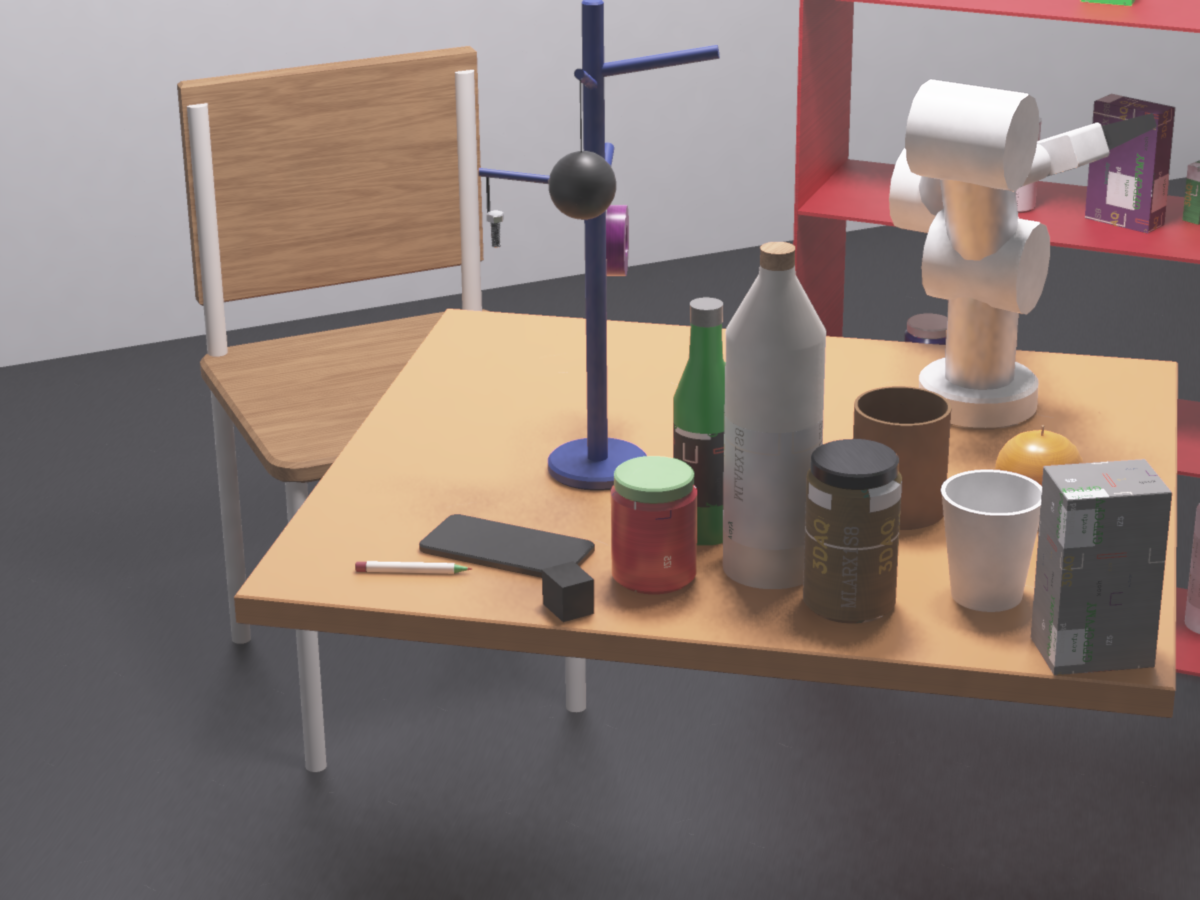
In this image, the depth of the box near (1100, 566) is roughly 2.00 m.
The photo places the bottle near (703, 416) at a depth of 2.20 m.
The block near (568, 591) is at a depth of 2.12 m.
Of the phone near (503, 545) and the spot at (49, 750), the one in front from the camera's view is the phone near (503, 545).
Between the spot at (988, 299) and the spot at (869, 779), the one more in the foreground is the spot at (988, 299).
